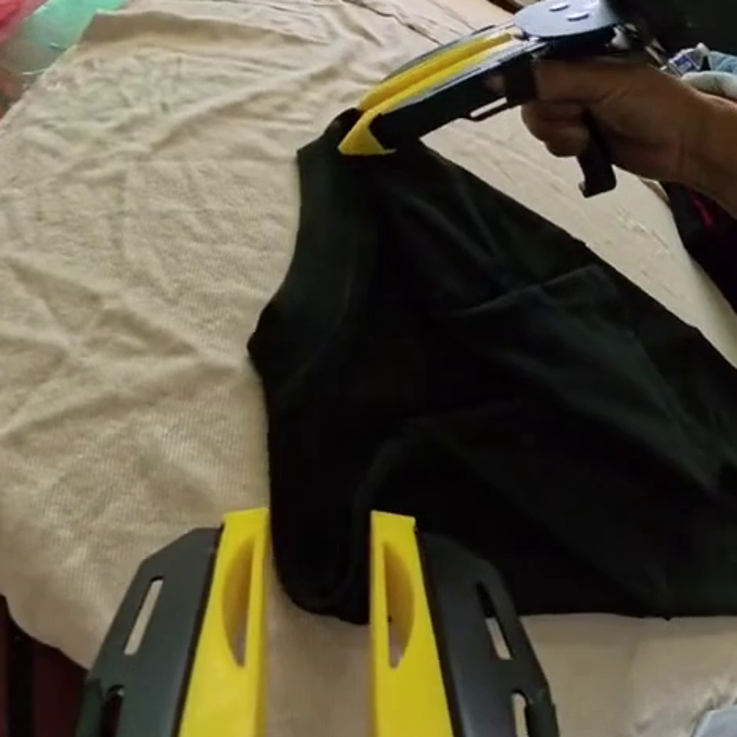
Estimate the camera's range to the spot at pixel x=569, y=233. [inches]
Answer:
Around 13.3 inches.
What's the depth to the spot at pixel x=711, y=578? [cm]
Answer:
Somewhere near 26.8 centimetres.
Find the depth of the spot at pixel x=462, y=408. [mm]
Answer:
It's about 210 millimetres away.
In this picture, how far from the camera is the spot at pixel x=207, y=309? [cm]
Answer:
18.3 centimetres, roughly.
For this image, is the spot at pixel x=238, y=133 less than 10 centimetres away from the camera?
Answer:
Nope.
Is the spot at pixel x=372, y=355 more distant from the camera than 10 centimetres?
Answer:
Yep.
